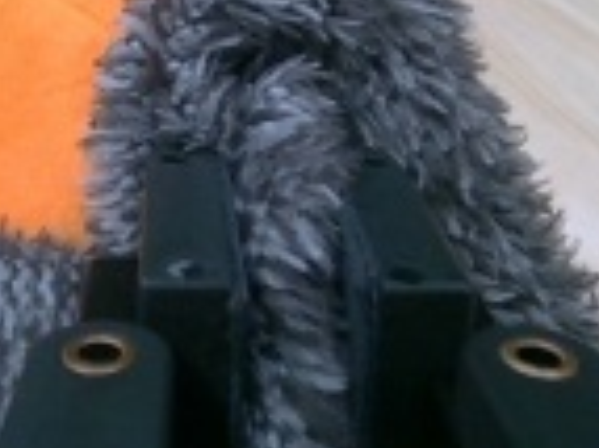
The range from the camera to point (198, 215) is 8.3 centimeters.
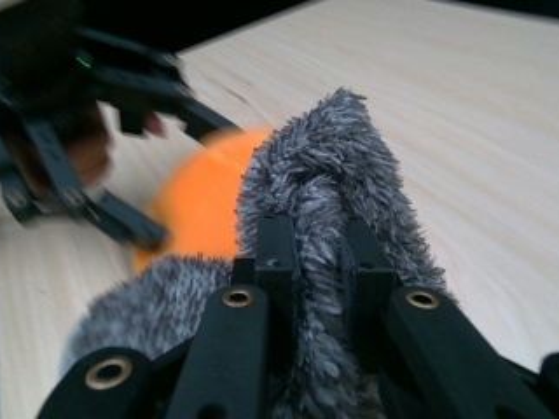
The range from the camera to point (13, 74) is 17.6 centimeters.
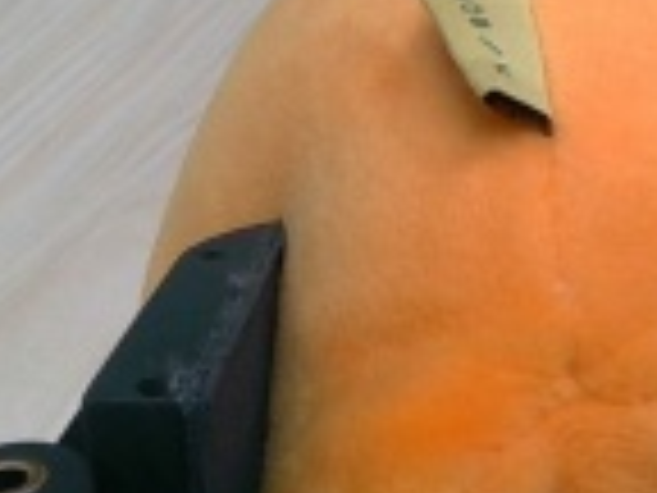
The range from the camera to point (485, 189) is 8.1 centimeters.
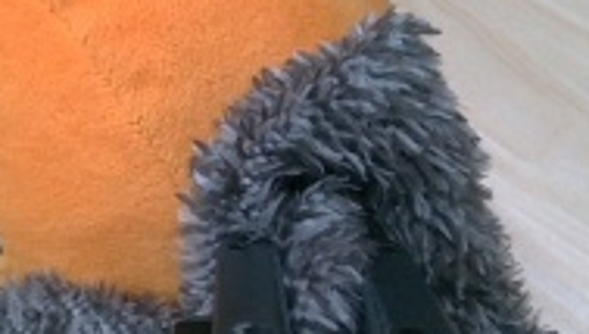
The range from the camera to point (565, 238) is 18.7 centimeters.
